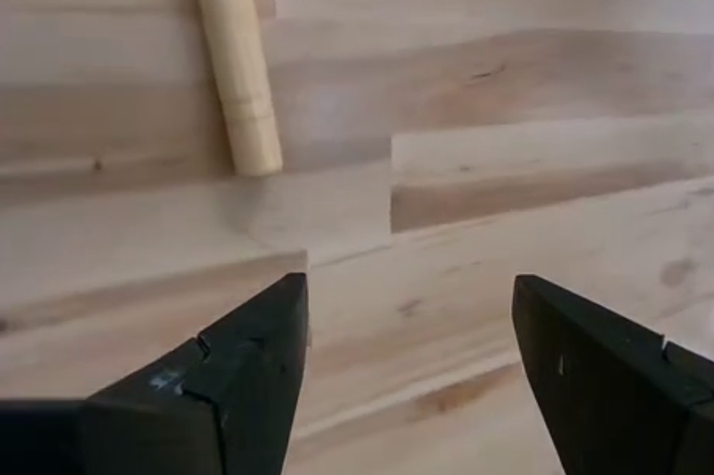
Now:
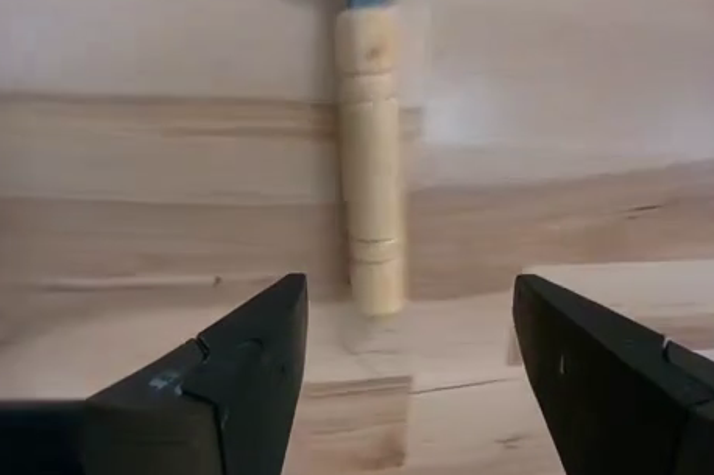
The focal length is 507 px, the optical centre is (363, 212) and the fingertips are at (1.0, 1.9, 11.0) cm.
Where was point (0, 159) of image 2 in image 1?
out of view
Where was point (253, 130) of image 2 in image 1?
[112, 6]
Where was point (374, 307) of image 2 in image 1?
[255, 170]
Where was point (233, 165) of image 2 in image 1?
[96, 43]
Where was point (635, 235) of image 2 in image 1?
[477, 102]
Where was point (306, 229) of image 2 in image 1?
[179, 106]
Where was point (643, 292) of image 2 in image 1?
[496, 153]
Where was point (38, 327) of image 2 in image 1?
out of view
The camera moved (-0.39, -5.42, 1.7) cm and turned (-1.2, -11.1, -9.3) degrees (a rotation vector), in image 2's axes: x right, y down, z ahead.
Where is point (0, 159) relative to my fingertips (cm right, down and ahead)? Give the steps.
In image 1: out of view, so can't triangulate
Estimated depth ≈ 14.0 cm
Right of the camera ≈ -10.2 cm
Down from the camera ≈ -1.5 cm
Offset = (right, down, depth) - fingertips = (-10.2, -1.5, 14.0) - (1.0, 1.9, 11.0) = (-11.2, -3.4, 3.0) cm
Between the fingers? no
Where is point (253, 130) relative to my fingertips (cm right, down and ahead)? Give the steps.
In image 1: (112, 6)
Lens distortion: small
Without the rotation = (112, 6) rotated by (1.2, 11.1, 9.3) degrees = (257, -21)
Disparity in y = -21 - 130 = -151 px
Pixels from centre = -21 - 212 = -233 px
Depth = (focal length * move down - pixels from centre * move ahead) / disparity = (507 * (-5.42) - (-233) * 1.7) / (-151) = (-2747.94 - (-396.1)) / (-151) = -2351.84 / (-151) = 15.6 cm
Right of the camera = (x - centre x) * depth / focal length = (253 - 363) * 15.6 / 507 = -3.4 cm
Down from the camera = (y - centre y) * depth / focal length = (130 - 212) * 15.6 / 507 = -2.5 cm
Offset = (right, down, depth) - fingertips = (-3.4, -2.5, 15.6) - (1.0, 1.9, 11.0) = (-4.4, -4.4, 4.6) cm
Between the fingers? no
